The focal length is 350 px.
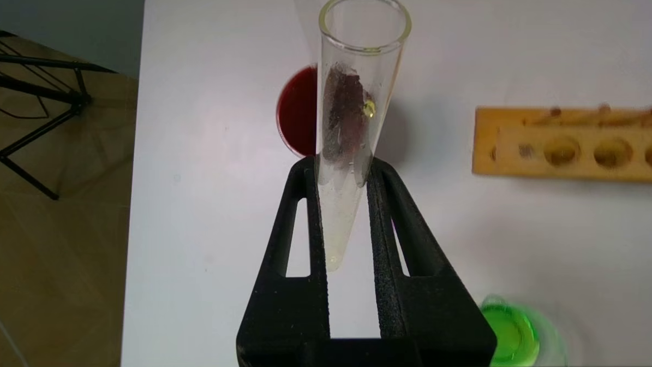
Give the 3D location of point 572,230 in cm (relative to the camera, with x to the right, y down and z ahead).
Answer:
(22.5, 4.3, 32.8)

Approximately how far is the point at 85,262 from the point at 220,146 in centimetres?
137.3

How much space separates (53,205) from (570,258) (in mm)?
1795

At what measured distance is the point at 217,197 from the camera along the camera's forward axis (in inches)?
16.02

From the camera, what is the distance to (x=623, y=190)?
319mm

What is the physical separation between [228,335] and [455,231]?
0.902ft

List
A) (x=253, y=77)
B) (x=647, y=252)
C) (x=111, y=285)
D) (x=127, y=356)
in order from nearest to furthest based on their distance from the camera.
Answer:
(x=647, y=252)
(x=253, y=77)
(x=127, y=356)
(x=111, y=285)

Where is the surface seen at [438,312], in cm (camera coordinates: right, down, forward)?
(2.3, 2.7, 7.4)

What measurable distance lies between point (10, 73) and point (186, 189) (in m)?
1.70

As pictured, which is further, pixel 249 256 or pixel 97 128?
pixel 97 128

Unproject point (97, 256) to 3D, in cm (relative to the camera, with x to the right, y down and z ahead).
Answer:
(-92.9, 29.9, 139.3)

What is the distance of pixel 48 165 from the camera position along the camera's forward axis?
1.48m

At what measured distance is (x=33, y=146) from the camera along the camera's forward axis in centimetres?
149.9

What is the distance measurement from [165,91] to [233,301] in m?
0.27

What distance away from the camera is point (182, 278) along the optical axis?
1.359 feet

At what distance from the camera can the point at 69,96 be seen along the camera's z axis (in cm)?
136.6

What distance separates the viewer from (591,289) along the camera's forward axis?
323 mm

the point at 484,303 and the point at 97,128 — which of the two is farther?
the point at 97,128

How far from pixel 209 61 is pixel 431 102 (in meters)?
0.26

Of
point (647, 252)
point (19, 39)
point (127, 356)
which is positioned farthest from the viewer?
point (19, 39)

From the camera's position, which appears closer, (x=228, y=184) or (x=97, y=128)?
(x=228, y=184)

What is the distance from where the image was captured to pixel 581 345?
323 millimetres

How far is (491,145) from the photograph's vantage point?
332 millimetres
